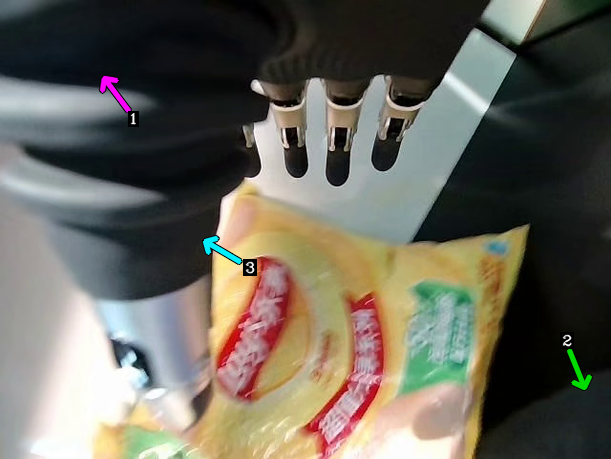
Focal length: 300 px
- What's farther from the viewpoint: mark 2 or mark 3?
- Mark 2.
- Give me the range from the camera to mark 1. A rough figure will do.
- 4 cm.
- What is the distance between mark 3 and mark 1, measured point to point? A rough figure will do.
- 3 cm.
